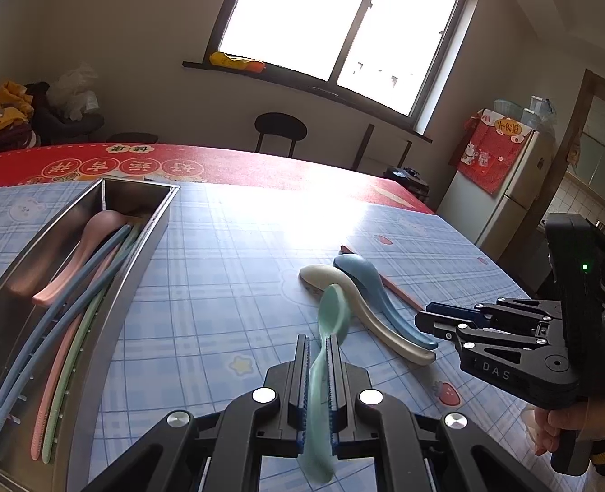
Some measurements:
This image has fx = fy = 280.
Question: What's the distance to the spot at [115, 337] from the camera position, in millimeters? A rough figure will do. Format: JSON
Answer: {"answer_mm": 135}

Question: Can you tell me which is farther away, the spot at [143, 80] or the fridge @ [512, 183]? Format: JSON
Answer: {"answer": "fridge @ [512, 183]"}

Question: How far is the stool @ [280, 129] from me, looking through this camera, in millimeters? A rough figure will do. Format: JSON
Answer: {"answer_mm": 1194}

Question: If you stretched a string from the spot at [373, 343] straight to the stool @ [280, 129], how long would it be, in millimeters? A rough figure will do. Format: JSON
Answer: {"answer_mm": 1170}

Question: How far apart are the fridge @ [512, 183] and the spot at [525, 403] in real space, point to point, in millimeters? A rough figure will do. Format: JSON
Answer: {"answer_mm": 1665}

Question: how far away is the spot at [501, 231] from the spot at [115, 337]
In millimeters, please. A rough figure will do. Format: JSON
Answer: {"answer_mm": 2025}

Question: Estimate the camera's range to the spot at [274, 151]. In millimeters, please. A rough figure will do. Format: JSON
Answer: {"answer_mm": 1292}

